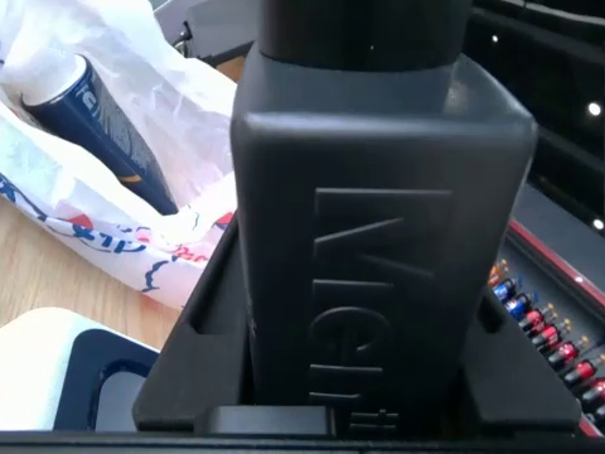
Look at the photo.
Estimate the real-world distance between the scanner @ [14, 385] and the container @ [368, 238]. [inches]
approx. 4.4 inches
Estimate the real-world distance between the point at [231, 333] and the bag @ [14, 164]. [inches]
approx. 7.8 inches
Estimate the real-world distance between the point at [257, 349] and the dark blue tube @ [90, 107]. [inches]
approx. 12.2 inches
Estimate the real-world distance between the point at [427, 376] and the point at [73, 122]. [inches]
approx. 12.8 inches
